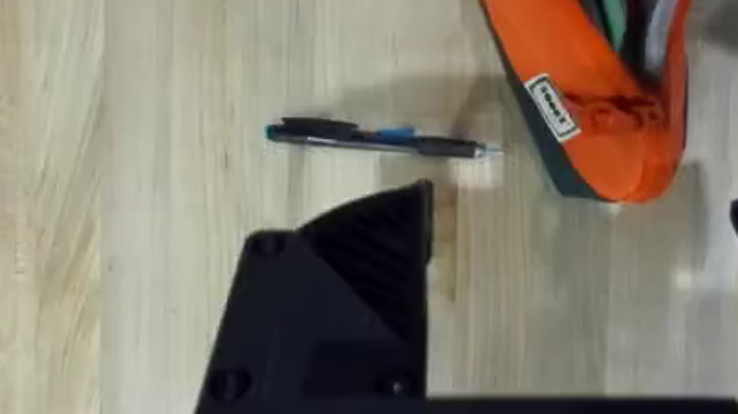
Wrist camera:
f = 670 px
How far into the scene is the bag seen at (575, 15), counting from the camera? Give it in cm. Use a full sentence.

Seen from the camera, the bag seen at (575, 15) lies at a depth of 30.1 centimetres.

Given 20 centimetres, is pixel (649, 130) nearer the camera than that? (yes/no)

no

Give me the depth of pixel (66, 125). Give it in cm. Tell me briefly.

The image puts pixel (66, 125) at a depth of 44.7 centimetres.

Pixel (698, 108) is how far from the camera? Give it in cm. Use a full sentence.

As far as I can tell, pixel (698, 108) is 36.9 centimetres from the camera.

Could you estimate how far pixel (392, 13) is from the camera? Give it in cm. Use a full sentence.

As far as I can tell, pixel (392, 13) is 39.9 centimetres from the camera.

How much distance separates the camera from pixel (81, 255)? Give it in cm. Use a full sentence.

Seen from the camera, pixel (81, 255) lies at a depth of 45.3 centimetres.

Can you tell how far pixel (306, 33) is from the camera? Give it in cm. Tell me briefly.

The camera is separated from pixel (306, 33) by 41.1 centimetres.

